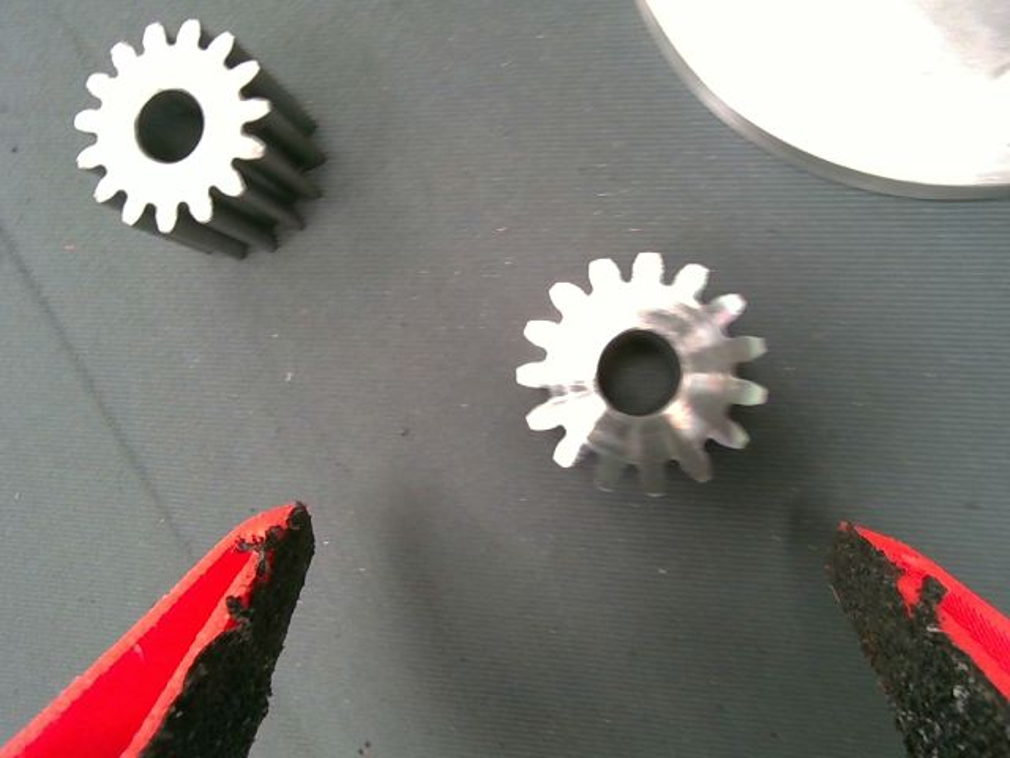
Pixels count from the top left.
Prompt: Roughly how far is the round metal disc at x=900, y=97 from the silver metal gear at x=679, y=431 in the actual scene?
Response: Straight line: 0.078 meters.

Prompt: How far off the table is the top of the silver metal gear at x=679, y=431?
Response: Its top is 0.024 meters up.

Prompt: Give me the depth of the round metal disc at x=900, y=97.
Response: It's about 0.115 meters away.

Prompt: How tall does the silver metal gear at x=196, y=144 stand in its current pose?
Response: It's 0.026 meters tall.

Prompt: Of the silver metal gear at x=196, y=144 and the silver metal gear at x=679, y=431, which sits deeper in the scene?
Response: The silver metal gear at x=196, y=144 is more distant.

